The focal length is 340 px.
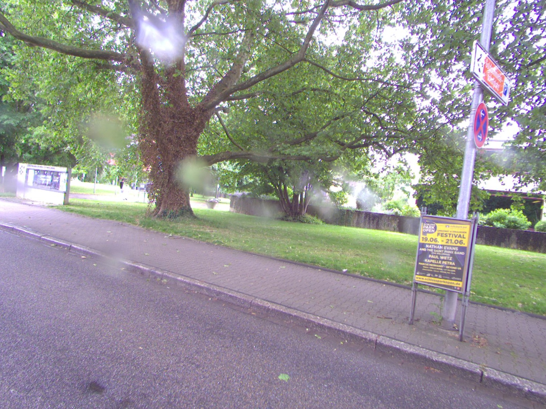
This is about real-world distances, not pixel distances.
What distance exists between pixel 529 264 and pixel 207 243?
1187 centimetres

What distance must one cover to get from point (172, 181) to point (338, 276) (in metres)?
8.56

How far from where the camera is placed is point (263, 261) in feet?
27.0

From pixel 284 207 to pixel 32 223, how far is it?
18.4 m

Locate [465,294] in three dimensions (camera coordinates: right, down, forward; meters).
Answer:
(2.47, 1.12, 4.24)

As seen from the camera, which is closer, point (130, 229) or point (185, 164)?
point (130, 229)

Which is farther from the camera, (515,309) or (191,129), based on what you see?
(191,129)

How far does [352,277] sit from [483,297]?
2523mm

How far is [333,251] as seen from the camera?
1001cm

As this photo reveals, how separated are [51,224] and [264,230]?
7.96 m

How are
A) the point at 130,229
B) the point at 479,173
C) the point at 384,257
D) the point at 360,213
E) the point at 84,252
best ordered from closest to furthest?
the point at 84,252
the point at 384,257
the point at 130,229
the point at 479,173
the point at 360,213

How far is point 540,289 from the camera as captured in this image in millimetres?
7470

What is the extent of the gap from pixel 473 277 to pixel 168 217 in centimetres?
1137

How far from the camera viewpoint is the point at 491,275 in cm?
887

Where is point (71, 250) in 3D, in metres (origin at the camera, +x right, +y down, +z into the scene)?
(-4.73, 1.03, 7.99)

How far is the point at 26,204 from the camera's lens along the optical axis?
52.9 ft

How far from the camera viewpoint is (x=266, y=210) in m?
29.2

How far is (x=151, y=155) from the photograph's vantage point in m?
12.4

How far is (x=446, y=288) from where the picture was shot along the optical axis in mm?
4393

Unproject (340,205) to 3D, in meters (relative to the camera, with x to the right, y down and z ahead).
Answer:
(5.59, 0.07, 27.74)

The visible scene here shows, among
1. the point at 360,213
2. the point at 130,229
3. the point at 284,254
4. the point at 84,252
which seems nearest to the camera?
the point at 84,252

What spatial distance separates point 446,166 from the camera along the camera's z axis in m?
14.7

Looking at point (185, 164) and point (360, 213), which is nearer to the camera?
point (185, 164)
